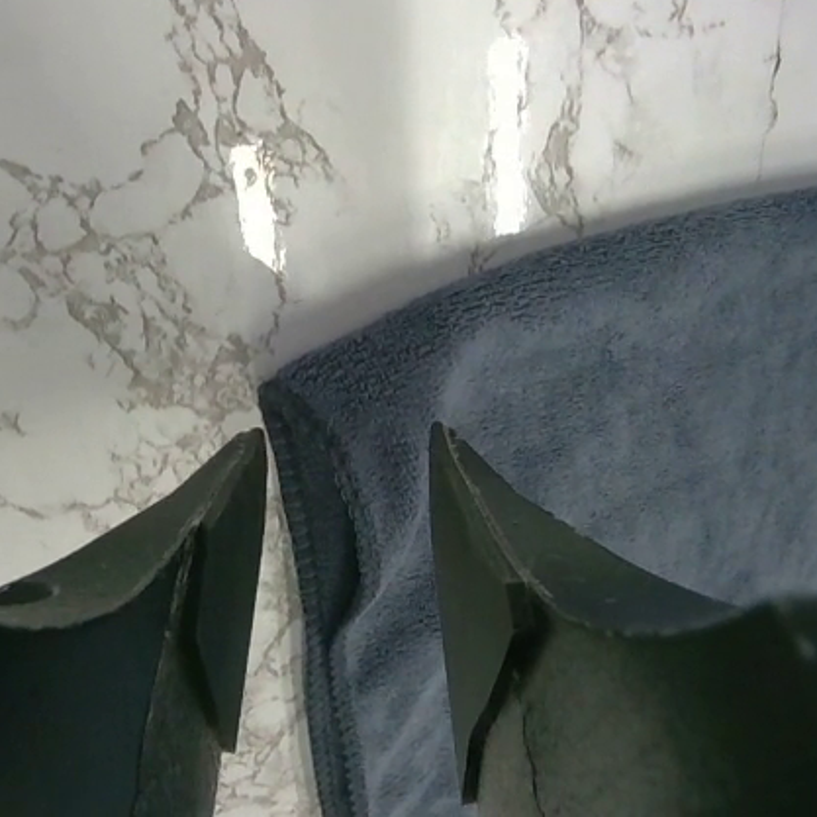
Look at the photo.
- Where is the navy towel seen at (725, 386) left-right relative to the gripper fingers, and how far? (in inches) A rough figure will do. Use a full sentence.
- The off-center distance of the navy towel seen at (725, 386) from the gripper centerline is 5in right.
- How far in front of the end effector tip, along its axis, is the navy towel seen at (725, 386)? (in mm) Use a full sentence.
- The navy towel seen at (725, 386) lies ahead of the gripper tips, along the gripper axis, by 63mm.
